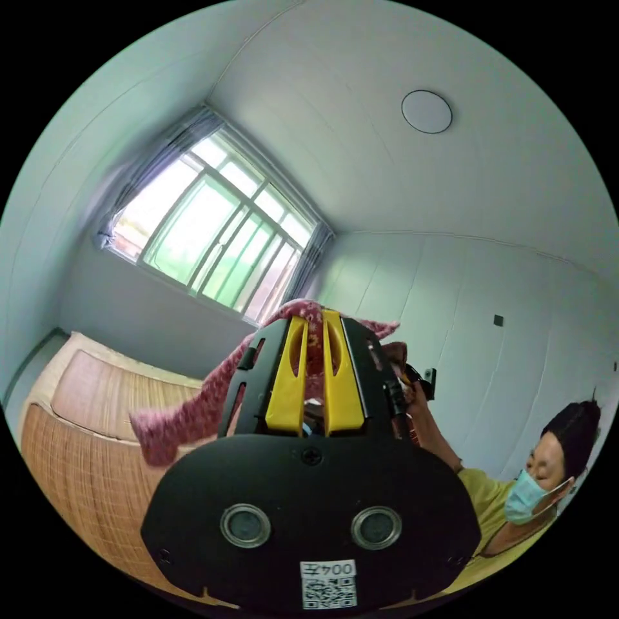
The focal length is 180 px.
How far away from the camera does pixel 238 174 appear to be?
1.94 m

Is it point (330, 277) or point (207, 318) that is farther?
point (330, 277)

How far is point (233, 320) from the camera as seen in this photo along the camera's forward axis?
237.2cm

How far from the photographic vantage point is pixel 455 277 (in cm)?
169.1

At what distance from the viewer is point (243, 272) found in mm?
2514

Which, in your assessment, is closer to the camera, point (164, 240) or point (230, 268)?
point (164, 240)

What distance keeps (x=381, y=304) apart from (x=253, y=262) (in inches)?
74.70

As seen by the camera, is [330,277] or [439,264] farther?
[330,277]

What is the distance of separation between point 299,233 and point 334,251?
0.70 meters

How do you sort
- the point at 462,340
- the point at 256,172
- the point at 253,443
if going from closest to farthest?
the point at 253,443 → the point at 462,340 → the point at 256,172

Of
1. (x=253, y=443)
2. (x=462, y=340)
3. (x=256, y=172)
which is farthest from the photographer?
(x=256, y=172)

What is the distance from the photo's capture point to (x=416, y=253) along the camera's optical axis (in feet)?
6.92

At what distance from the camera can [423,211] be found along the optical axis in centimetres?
174.5

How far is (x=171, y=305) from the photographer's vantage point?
5.599 ft

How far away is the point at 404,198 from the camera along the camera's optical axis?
5.652ft

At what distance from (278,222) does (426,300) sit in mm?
2394

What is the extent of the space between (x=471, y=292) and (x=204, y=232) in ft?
10.59

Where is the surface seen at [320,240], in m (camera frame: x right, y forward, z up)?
(0.150, 3.066, 1.343)

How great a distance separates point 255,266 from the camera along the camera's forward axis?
261.4cm

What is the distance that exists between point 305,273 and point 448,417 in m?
2.79

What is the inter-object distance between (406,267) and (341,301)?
1012mm

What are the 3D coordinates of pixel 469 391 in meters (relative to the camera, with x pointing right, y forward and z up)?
(1.491, 1.259, -0.706)

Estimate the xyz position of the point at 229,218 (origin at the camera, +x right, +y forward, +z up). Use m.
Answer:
(-1.098, 2.110, 1.308)
